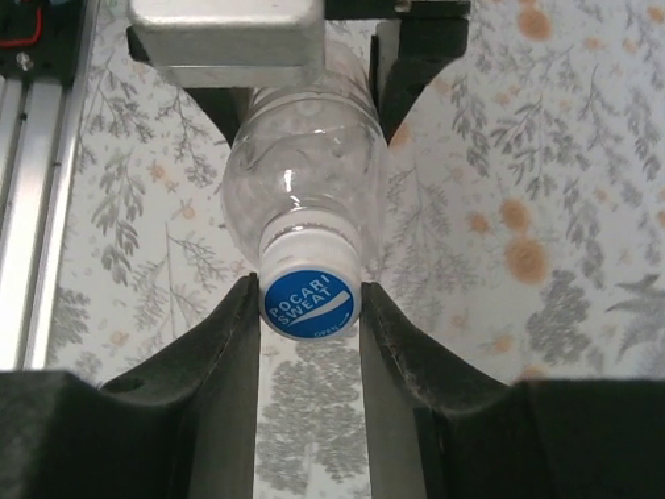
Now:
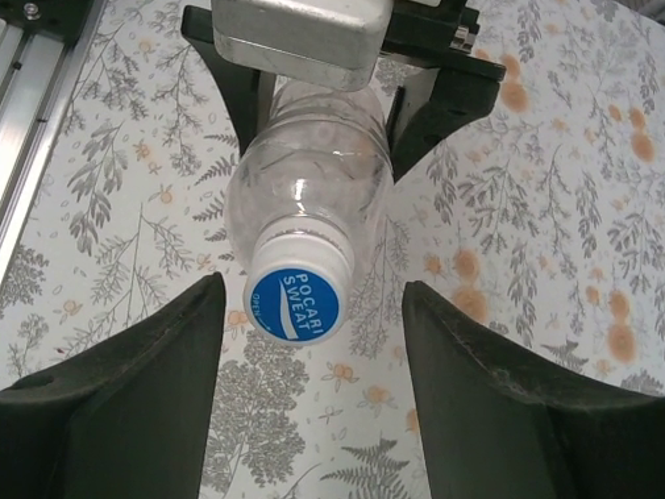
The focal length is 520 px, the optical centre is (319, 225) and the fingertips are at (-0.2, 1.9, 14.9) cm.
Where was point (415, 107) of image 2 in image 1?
[388, 62]
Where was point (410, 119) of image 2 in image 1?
[387, 75]
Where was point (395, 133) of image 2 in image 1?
[378, 90]
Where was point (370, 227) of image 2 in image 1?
[371, 199]
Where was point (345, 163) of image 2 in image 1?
[329, 141]
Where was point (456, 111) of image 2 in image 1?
[430, 59]
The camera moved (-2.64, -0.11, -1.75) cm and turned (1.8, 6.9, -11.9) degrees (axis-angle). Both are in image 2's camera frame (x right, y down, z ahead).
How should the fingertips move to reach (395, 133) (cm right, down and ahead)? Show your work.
In image 1: (378, 90)
Lens distortion: small
With the camera's turn undone = (378, 90) rotated by (-1.8, -6.9, 11.9) degrees = (340, 117)
Disparity in x = 340 - 395 = -55 px
Pixels from centre = 340 - 319 = 21 px
Depth = (focal length × move right - pixels from centre × move ahead) / disparity = (520 × (-2.64) - 21 × (-1.75)) / (-55) = (-1372.8 - (-36.75)) / (-55) = -1336.05 / (-55) = 24.3 cm
Right of the camera = (x - centre x) × depth / focal length = (395 - 319) × 24.3 / 520 = 3.6 cm
Down from the camera = (y - centre y) × depth / focal length = (133 - 225) × 24.3 / 520 = -4.3 cm
Offset = (right, down, depth) - fingertips = (3.6, -4.3, 24.3) - (-0.2, 1.9, 14.9) = (3.8, -6.2, 9.4) cm
Between the fingers? no
